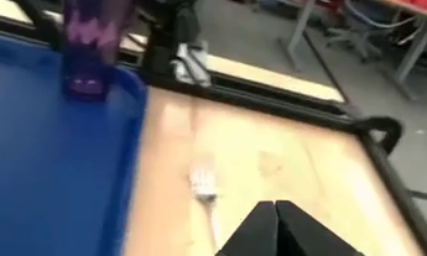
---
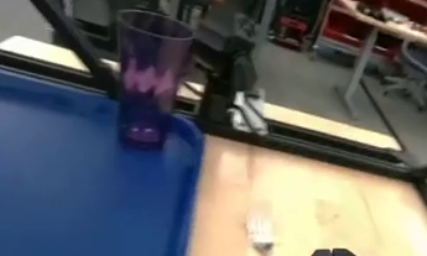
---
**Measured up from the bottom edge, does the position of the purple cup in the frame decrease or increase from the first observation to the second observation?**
decrease

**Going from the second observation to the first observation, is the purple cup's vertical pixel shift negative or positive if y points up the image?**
positive

